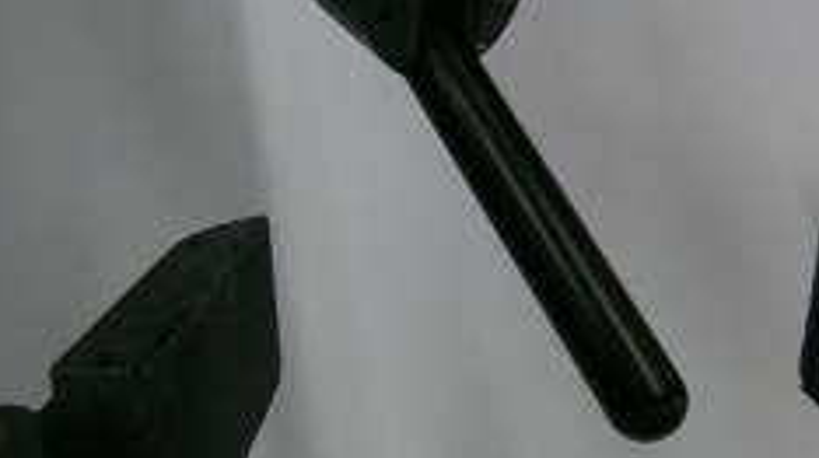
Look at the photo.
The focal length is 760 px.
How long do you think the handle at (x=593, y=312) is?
72 millimeters.
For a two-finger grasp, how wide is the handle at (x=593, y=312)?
11 millimeters.
